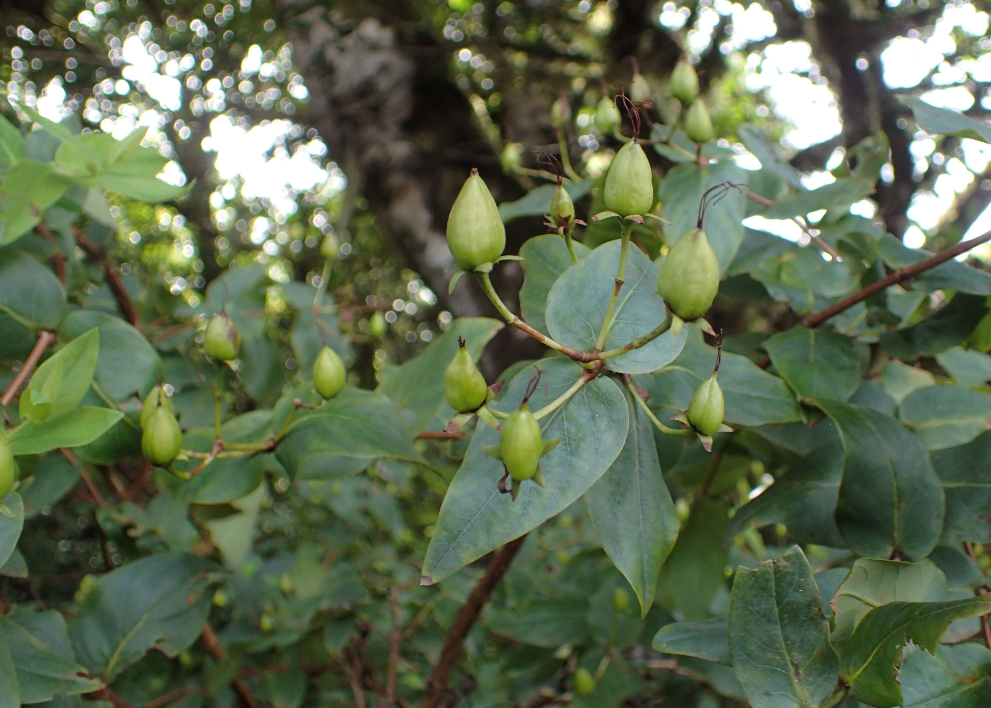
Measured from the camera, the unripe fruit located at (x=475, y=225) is 5.1 inches away.
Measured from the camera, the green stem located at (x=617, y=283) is 5.2 inches away.
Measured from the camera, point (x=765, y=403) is 6.5 inches away.
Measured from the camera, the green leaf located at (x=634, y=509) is 5.7 inches away.
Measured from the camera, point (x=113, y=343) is 7.4 inches away.
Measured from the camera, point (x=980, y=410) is 7.3 inches away.
